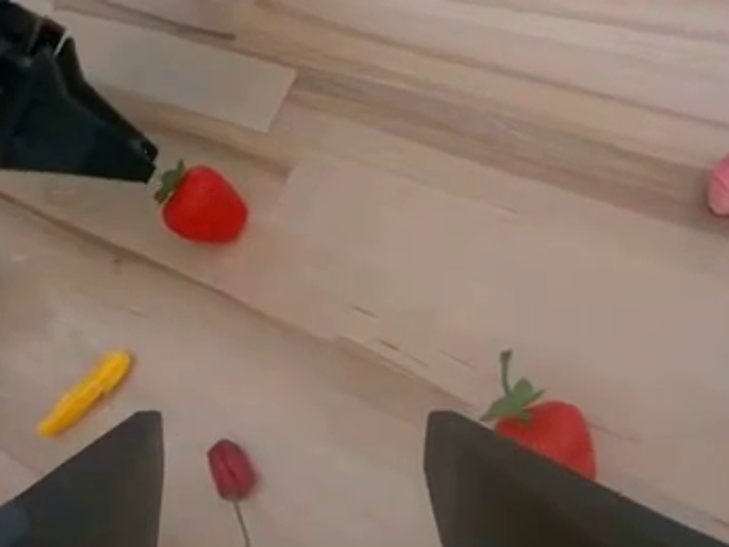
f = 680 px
Along the optical axis, what's the offset from the point at (405, 478) to the point at (49, 401)?
=> I'd say 49 mm.
What's the camera depth reading for the point at (472, 273)?
=> It's roughly 343 mm from the lens.
Which one is deeper in the image, the point at (103, 451) or the point at (327, 390)?
=> My answer is the point at (327, 390).
Find the depth of the point at (556, 273).
=> Estimated at 336 mm.
